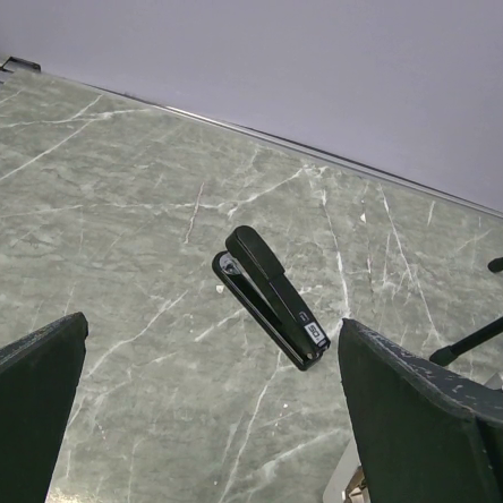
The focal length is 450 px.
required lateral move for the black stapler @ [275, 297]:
right
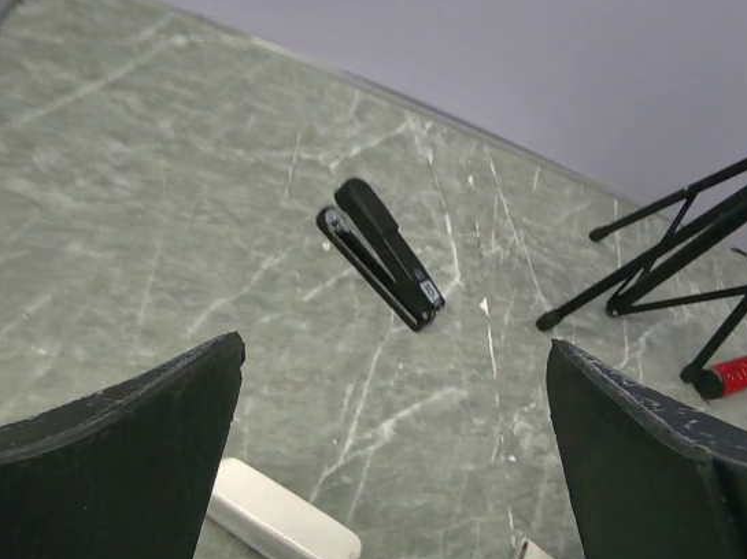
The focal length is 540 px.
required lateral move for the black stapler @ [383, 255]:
left
